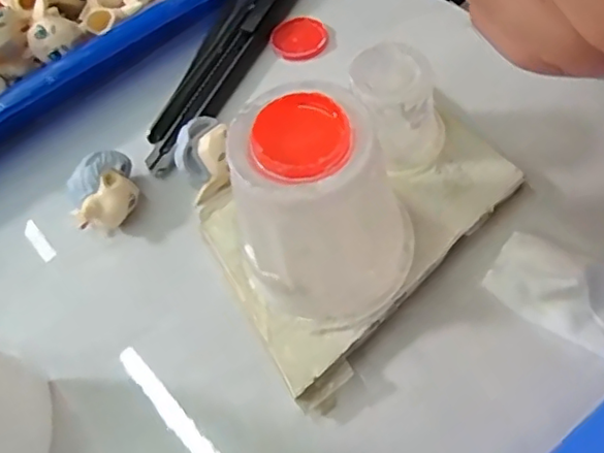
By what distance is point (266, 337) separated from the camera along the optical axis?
196mm

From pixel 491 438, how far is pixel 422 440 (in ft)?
0.063

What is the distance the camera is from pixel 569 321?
7.41 inches

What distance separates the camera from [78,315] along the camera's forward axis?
0.220 meters

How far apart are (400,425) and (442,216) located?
67 millimetres

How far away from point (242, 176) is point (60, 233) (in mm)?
115

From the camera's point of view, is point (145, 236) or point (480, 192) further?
point (145, 236)

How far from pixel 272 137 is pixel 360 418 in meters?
0.090

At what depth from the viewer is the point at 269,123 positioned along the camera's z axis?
0.519 ft

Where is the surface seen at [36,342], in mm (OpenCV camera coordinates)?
(-88, 37, 219)

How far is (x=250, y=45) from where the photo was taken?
26.6cm

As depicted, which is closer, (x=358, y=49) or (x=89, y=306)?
(x=89, y=306)

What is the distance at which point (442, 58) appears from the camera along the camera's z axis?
25.8 centimetres

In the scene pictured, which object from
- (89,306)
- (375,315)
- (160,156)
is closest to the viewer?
(375,315)

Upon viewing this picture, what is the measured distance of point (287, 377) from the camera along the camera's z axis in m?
0.189

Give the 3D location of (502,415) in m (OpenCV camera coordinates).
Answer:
(0.058, 0.053, 0.181)

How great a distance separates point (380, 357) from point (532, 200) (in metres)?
0.077

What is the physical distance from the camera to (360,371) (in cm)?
19.6

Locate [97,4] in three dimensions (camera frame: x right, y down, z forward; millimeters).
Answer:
(-94, -102, 270)

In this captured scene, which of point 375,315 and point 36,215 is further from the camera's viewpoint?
point 36,215

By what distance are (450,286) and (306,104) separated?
0.083 metres

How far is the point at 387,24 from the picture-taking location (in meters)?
0.269

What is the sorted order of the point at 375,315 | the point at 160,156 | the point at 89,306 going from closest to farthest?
the point at 375,315 → the point at 89,306 → the point at 160,156
